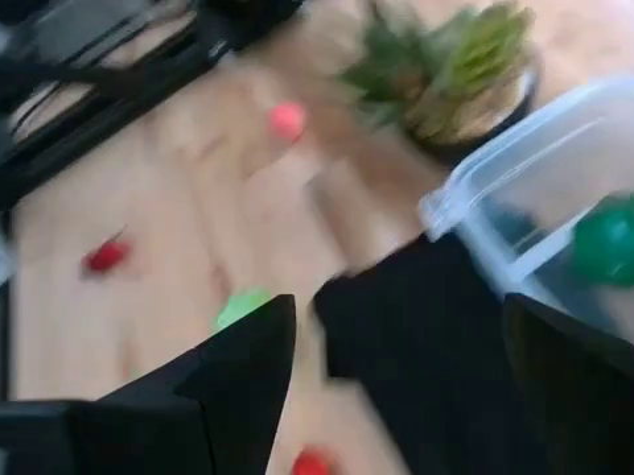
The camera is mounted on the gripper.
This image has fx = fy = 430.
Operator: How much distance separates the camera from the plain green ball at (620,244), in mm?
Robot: Roughly 211 millimeters.
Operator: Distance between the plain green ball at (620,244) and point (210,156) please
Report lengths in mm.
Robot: Roughly 364 millimeters.
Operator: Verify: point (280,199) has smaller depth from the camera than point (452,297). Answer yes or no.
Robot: No.
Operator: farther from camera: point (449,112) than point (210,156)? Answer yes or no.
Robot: No.
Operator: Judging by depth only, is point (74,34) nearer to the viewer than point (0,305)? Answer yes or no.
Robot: No.
